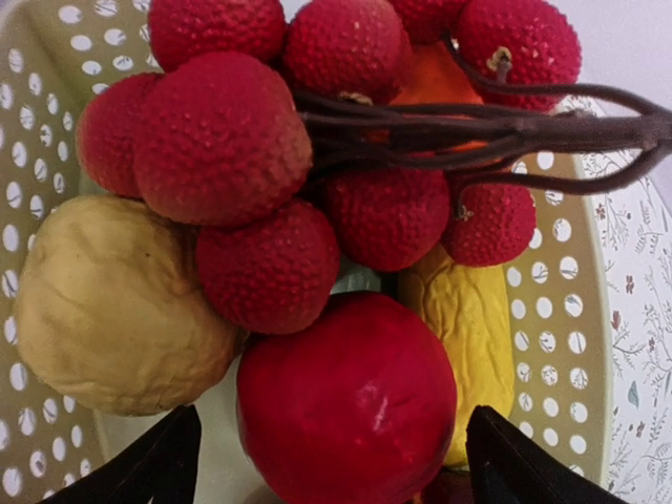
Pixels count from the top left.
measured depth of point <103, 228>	78 mm.
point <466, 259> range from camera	116 mm.
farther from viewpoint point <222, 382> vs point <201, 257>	Point <222, 382>.
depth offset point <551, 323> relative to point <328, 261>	41 mm.
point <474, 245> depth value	112 mm.
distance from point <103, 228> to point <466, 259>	111 mm.
